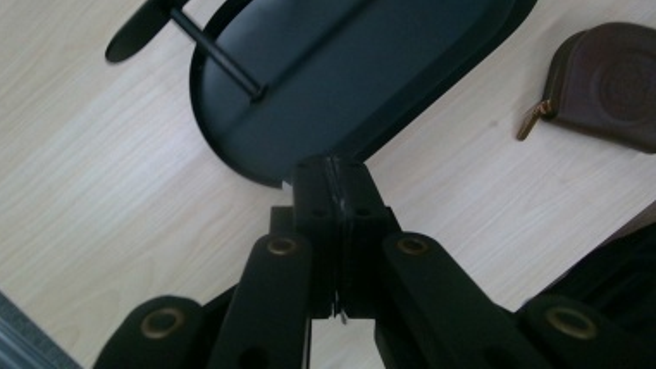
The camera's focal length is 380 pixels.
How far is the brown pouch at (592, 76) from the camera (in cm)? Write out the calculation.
True size ≈ 8.2 cm
Edge pixels: (587, 133), (598, 25)
Size in pixels = sqrt((598 - 587)^2 + (133 - 25)^2) = 109 px
Depth = focal length * true size / size in pixels = 380 * 8.2 / 109 = 28.6 cm
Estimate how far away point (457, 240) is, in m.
0.325
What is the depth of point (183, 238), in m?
0.312
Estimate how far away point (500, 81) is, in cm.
30.7
